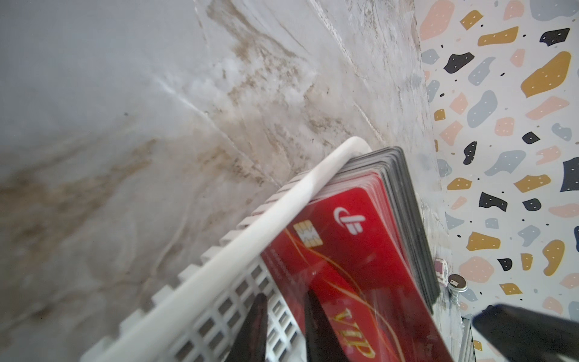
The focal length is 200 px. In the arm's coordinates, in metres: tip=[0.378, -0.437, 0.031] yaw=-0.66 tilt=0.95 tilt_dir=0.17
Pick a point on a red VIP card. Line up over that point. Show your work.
Red VIP card: pixel (345, 244)
Going straight down, the gripper lands at: (272, 298)
Offset right in the image ≈ -0.002 m
Offset up in the image ≈ 0.027 m
Image right, in the arm's axes = (cos(yaw), sin(yaw)) = (cos(-0.66), sin(-0.66)) = (0.790, -0.613)
Image up, in the arm's axes = (-sin(yaw), cos(yaw)) = (0.613, 0.790)
Move = offset right × image right + offset up × image up = -0.002 × (0.790, -0.613) + 0.027 × (0.613, 0.790) = (0.015, 0.023) m
Goal = tip + move = (0.378, -0.437) + (0.015, 0.023) = (0.393, -0.414) m
Distance to move = √(0.015² + 0.023²) = 0.027 m
Already lined up (within 0.02 m)? 0.027 ≥ 0.02, so no
